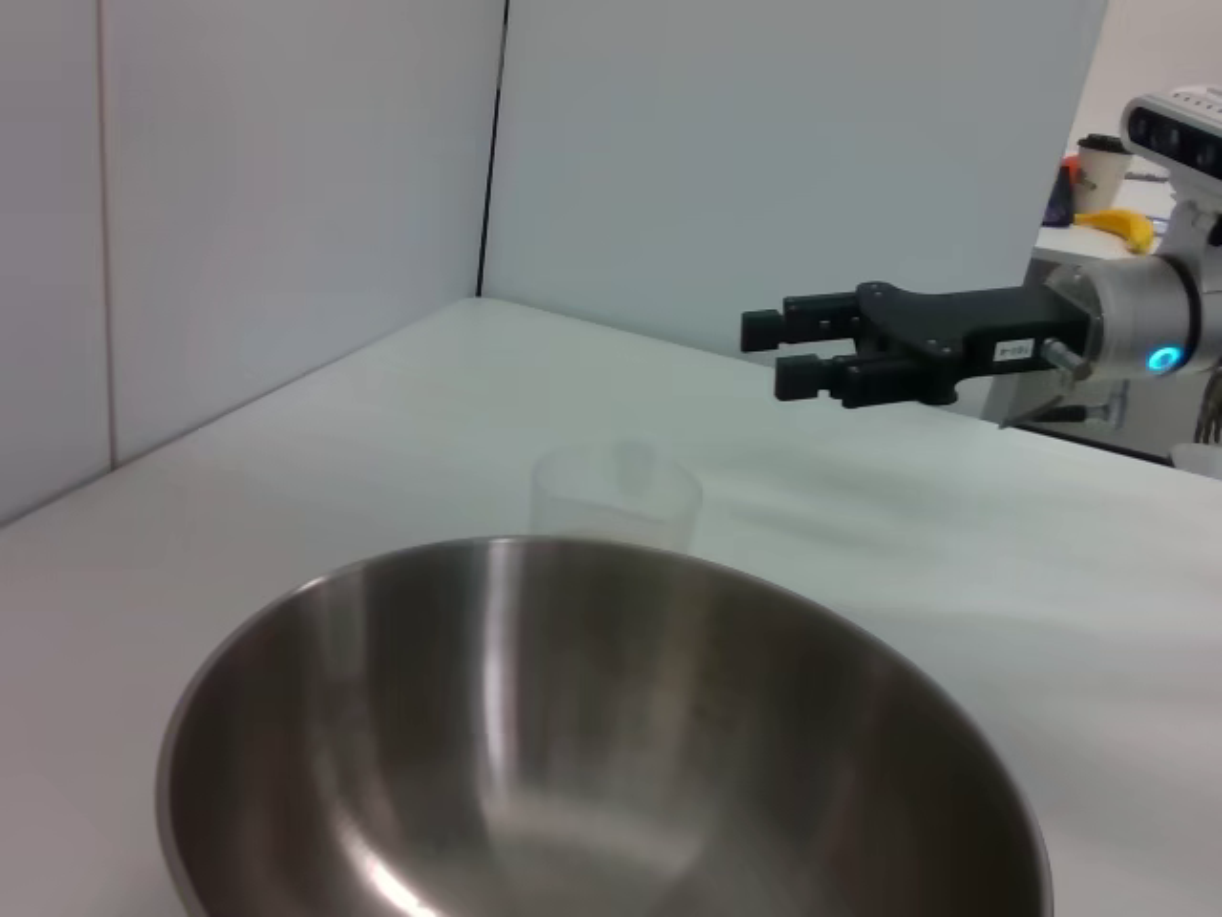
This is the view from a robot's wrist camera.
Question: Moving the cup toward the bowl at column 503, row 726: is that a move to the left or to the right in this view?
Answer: Left

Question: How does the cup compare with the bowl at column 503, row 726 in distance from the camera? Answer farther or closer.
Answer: Farther

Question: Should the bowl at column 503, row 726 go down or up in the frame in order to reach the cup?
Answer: Up

